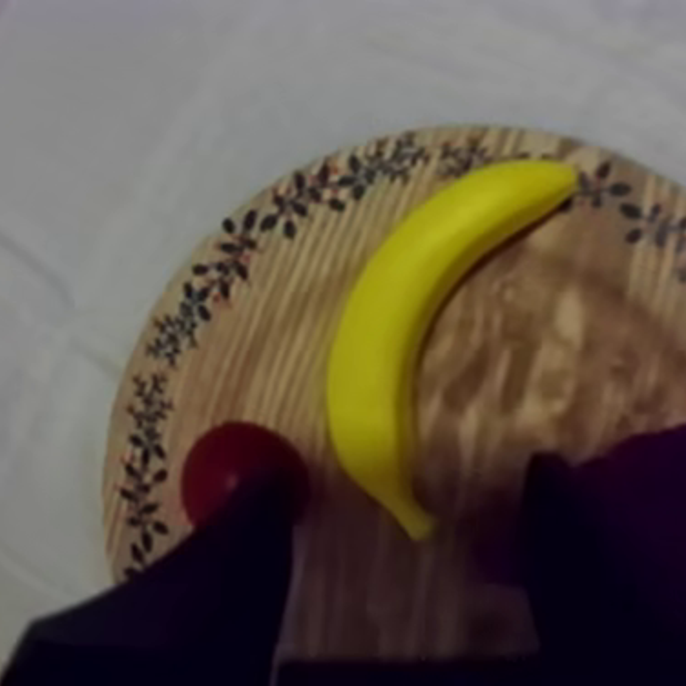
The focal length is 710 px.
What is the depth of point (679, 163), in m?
0.298
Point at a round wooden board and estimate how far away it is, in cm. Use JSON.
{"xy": [595, 347], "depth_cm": 28.9}
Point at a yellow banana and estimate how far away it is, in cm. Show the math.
Location: (411, 334)
Opposite edges: (359, 485), (493, 165)
Size in the image = √((493 - 359)² + (485 - 165)²) = 347 px
Real size ≈ 14.0 cm
Distance from the camera = focal length · real size / size in the image = 710 · 14.0 / 347 = 28.6 cm
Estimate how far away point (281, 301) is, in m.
0.316
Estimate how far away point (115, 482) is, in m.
0.314
